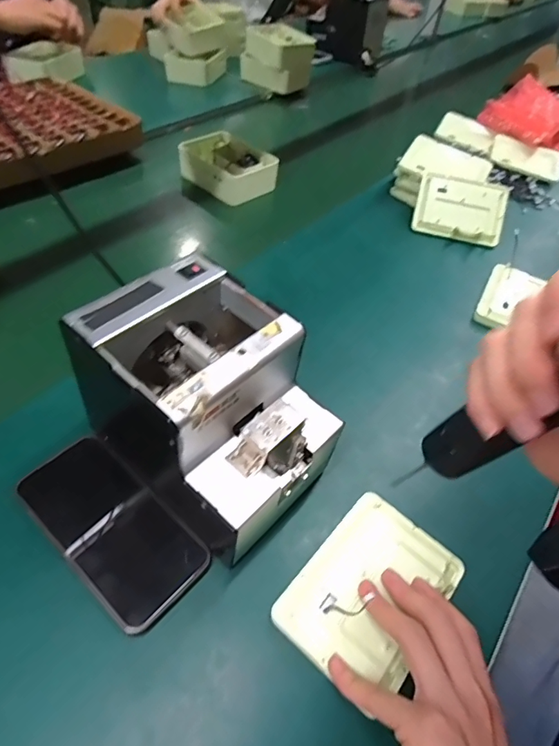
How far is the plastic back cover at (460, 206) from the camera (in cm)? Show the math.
Edge pixels: (416, 200), (504, 219)
Real size ≈ 14.1 cm
Apparent size = √((504 - 416)² + (219 - 200)²) = 90 px
Focal length ≈ 460 px
Distance = focal length · real size / apparent size = 460 · 14.1 / 90 = 72.1 cm
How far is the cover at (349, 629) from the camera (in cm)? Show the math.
Edge pixels: (429, 534), (322, 673)
Real size ≈ 13.5 cm
Apparent size = √((429 - 322)² + (673 - 534)²) = 175 px
Distance = focal length · real size / apparent size = 460 · 13.5 / 175 = 35.5 cm
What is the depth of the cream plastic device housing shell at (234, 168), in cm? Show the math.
Edge pixels: (179, 144), (271, 191)
Real size ≈ 17.4 cm
Apparent size = √((271 - 179)² + (191 - 144)²) = 103 px
Distance = focal length · real size / apparent size = 460 · 17.4 / 103 = 77.7 cm
